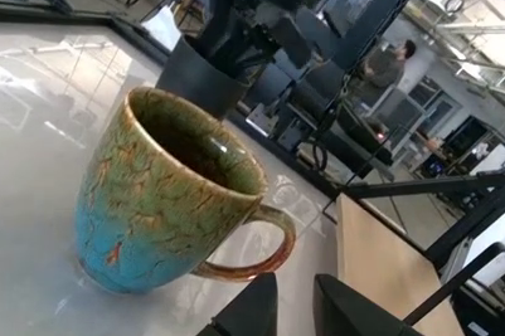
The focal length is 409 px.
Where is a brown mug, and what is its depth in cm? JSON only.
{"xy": [168, 195], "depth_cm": 21.7}
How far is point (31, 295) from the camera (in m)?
0.237
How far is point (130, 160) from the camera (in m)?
0.217
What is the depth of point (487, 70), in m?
4.076
